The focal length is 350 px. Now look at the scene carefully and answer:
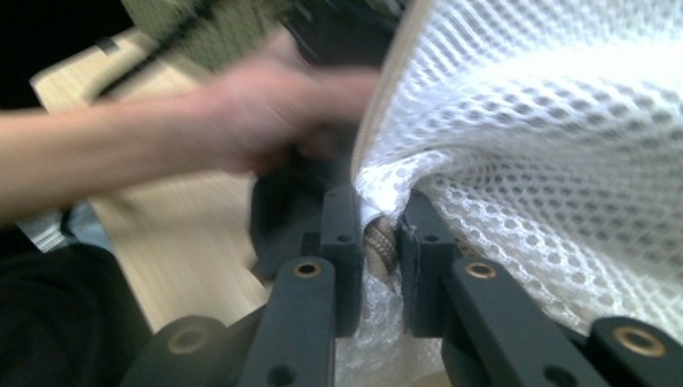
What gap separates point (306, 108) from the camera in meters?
0.16

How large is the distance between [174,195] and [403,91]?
234 mm

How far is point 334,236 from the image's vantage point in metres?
0.08

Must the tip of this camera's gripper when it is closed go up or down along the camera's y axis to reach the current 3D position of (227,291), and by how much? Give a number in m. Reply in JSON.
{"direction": "down", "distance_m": 0.053}

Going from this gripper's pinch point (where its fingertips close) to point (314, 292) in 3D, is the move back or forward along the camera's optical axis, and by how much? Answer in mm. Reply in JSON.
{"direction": "back", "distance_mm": 52}

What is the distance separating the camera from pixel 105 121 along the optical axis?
0.19 metres

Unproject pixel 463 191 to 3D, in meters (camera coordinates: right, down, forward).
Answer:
(0.038, -0.001, 0.109)

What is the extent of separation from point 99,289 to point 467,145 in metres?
0.33

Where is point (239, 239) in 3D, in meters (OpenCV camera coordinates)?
(-0.068, 0.031, 0.234)

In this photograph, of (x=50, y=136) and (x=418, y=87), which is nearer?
(x=418, y=87)

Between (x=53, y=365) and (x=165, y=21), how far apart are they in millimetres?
369

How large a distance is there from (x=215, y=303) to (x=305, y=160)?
102 mm

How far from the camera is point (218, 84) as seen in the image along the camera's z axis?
17.6cm

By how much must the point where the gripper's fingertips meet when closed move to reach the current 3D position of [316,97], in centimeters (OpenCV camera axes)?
(-2.0, -5.0, 4.6)

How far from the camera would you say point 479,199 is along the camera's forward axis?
108 mm

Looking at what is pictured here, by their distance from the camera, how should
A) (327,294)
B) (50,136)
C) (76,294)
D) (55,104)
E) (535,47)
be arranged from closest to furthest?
(327,294), (535,47), (50,136), (76,294), (55,104)

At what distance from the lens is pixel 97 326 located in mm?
276

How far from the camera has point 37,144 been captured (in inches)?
7.53

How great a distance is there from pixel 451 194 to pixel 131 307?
29.1 centimetres

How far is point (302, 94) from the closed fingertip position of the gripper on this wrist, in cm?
7.5

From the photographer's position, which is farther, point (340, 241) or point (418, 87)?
point (418, 87)

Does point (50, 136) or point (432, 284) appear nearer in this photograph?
point (432, 284)

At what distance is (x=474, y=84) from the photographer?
0.307 feet

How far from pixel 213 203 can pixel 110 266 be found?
151 millimetres

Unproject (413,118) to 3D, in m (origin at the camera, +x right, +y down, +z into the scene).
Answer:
(0.020, -0.021, 0.098)

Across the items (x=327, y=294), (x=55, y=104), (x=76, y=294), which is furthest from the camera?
(x=55, y=104)

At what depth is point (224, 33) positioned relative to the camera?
1.022 feet
